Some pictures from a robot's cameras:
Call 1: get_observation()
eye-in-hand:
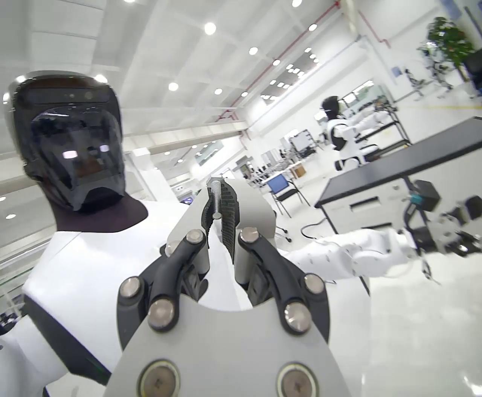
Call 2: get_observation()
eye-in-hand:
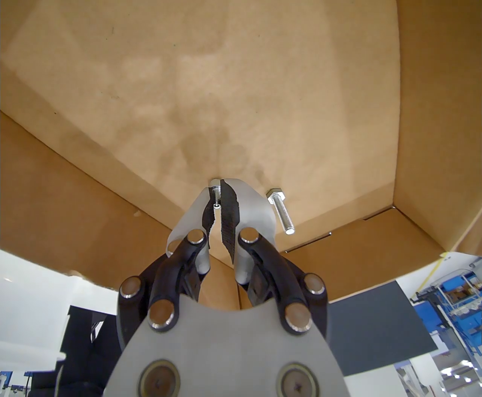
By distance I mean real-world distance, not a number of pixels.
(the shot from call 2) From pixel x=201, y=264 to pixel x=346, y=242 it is 0.2 m.
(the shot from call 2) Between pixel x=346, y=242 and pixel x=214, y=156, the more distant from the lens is pixel x=346, y=242.
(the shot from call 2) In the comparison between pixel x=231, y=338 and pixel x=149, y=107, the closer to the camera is pixel x=231, y=338.
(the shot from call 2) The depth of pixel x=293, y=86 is 0.1 m.
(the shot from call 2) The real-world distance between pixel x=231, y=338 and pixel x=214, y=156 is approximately 0.1 m.
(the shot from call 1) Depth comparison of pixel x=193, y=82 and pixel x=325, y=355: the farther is pixel x=193, y=82.
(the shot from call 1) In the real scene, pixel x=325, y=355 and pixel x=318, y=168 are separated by 5.7 m, point to point.
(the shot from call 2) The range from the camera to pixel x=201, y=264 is 0.1 m.
